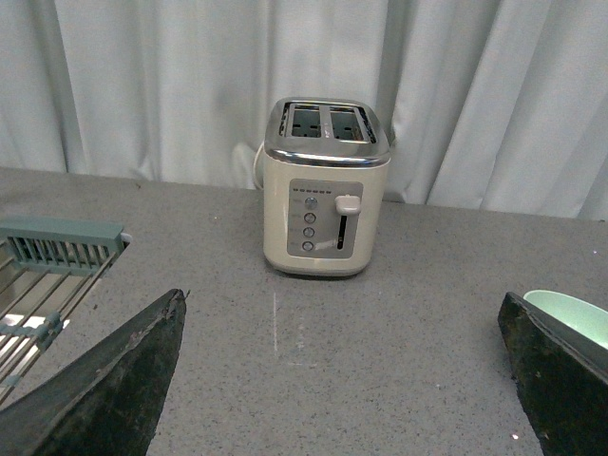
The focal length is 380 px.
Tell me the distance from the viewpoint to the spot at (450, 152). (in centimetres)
65.1
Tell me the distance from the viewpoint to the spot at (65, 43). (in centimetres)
59.9
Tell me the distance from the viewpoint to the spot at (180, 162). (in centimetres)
72.9
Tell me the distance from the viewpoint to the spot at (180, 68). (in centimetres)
63.0
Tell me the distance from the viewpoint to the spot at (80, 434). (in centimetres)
6.1
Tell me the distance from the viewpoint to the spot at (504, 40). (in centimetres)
54.9
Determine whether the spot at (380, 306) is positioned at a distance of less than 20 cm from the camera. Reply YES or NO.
NO
